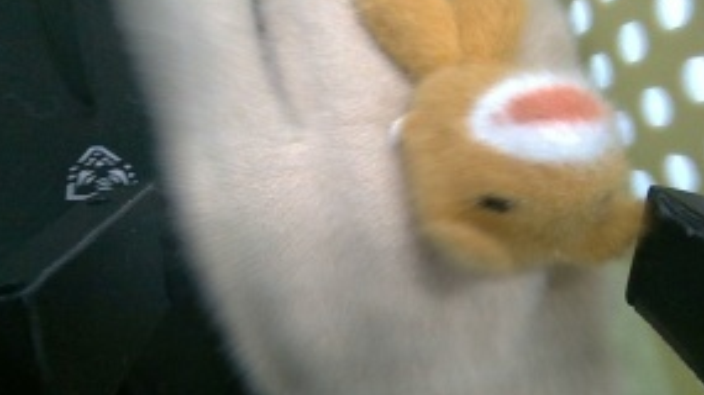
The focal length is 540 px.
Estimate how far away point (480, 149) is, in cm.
9.0
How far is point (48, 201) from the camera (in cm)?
11.1
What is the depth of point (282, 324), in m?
0.10
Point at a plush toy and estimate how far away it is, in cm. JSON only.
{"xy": [428, 369], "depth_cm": 9.7}
